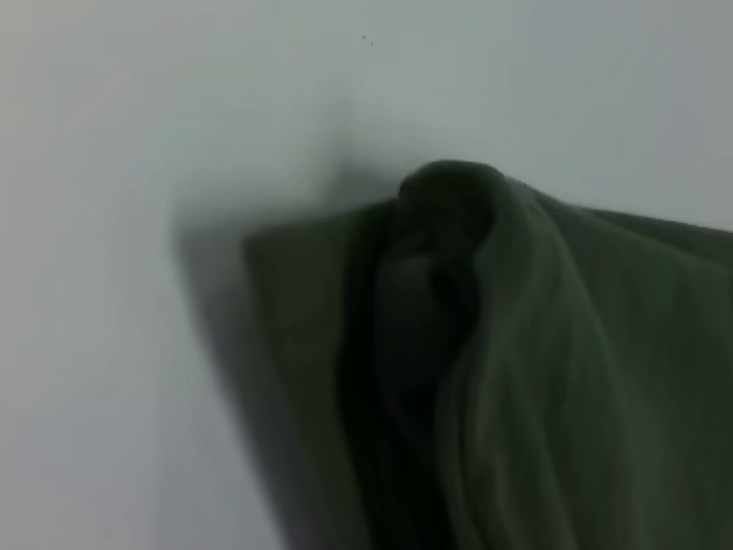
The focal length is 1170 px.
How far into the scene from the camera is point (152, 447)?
183 mm

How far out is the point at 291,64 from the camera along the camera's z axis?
0.214 m

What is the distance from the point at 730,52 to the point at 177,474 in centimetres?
21.1

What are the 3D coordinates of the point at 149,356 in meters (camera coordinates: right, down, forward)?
(-0.034, 0.013, 0.185)

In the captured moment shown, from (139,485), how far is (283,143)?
67mm

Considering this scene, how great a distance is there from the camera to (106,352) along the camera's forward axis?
0.180 m

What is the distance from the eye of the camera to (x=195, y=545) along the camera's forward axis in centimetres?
18.5

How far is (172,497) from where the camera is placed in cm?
18.4

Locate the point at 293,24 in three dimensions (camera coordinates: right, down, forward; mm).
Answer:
(-14, -47, 216)

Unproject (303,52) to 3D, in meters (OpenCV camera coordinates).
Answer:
(-0.012, -0.041, 0.216)

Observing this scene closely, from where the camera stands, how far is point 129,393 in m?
0.181

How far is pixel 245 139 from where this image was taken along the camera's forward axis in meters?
0.204

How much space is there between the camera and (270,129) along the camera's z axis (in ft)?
0.683

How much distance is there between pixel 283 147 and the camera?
210 millimetres
